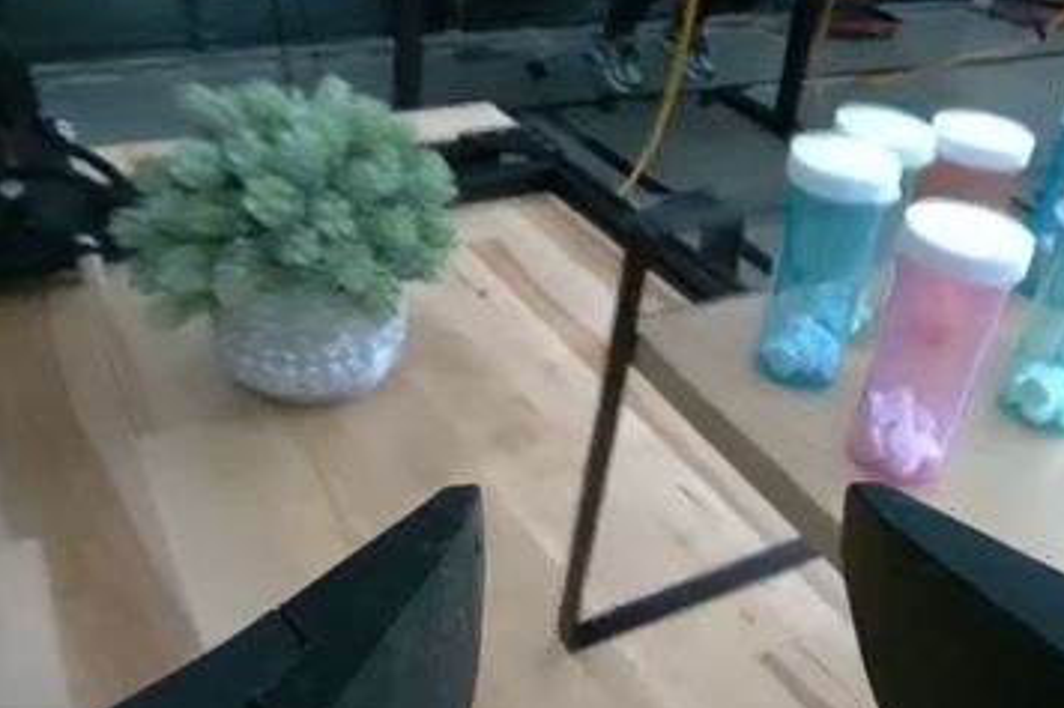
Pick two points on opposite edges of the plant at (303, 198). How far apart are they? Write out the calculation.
Actual size ≈ 13.7 cm
Endpoints: (135, 203), (451, 194)
Apparent size = √((451 - 135)² + (203 - 194)²) = 316 px
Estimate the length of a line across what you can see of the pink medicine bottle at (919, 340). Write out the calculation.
Actual size ≈ 2.2 cm
Endpoints: (878, 329), (982, 357)
Apparent size = √((982 - 878)² + (357 - 329)²) = 108 px
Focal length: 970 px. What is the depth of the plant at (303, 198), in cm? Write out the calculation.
Depth = focal length · actual size / apparent size = 970 · 13.7 / 316 = 42.1 cm
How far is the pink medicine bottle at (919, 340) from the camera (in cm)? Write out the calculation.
Depth = focal length · actual size / apparent size = 970 · 2.2 / 108 = 19.8 cm
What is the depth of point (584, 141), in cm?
308.1
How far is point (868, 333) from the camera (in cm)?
28.3
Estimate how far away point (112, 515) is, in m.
0.395
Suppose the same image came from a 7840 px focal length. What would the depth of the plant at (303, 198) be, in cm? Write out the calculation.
Depth = focal length · actual size / apparent size = 7840 · 13.7 / 316 = 339.9 cm
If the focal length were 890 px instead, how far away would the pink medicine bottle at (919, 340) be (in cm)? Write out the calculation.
Depth = focal length · actual size / apparent size = 890 · 2.2 / 108 = 18.1 cm
